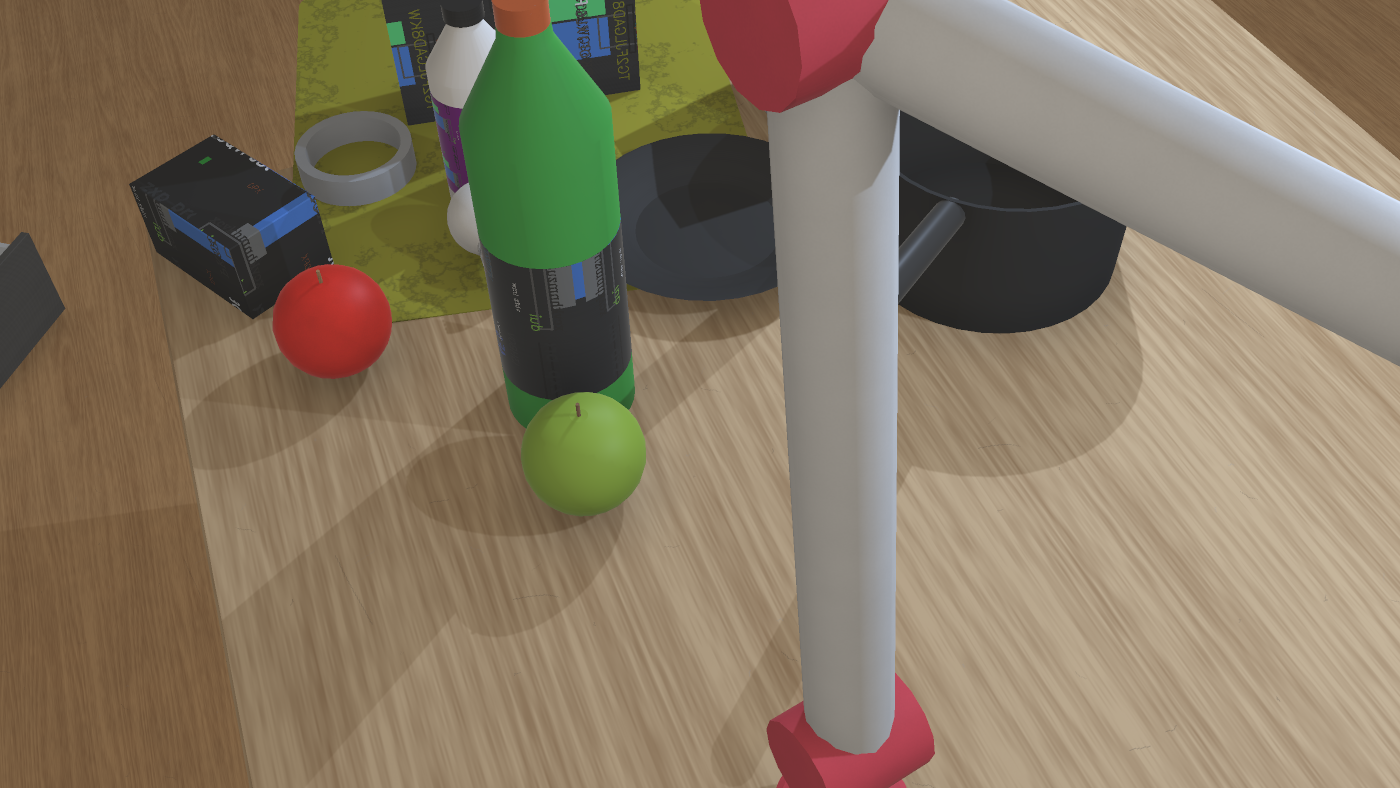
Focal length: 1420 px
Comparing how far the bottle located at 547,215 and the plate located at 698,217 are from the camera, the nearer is the bottle.
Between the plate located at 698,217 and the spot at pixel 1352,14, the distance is 196.0 centimeters.
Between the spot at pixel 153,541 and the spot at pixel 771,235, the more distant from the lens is the spot at pixel 153,541.
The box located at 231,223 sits 101.3 centimeters from the camera.
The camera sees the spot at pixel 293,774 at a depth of 79.5 centimeters.
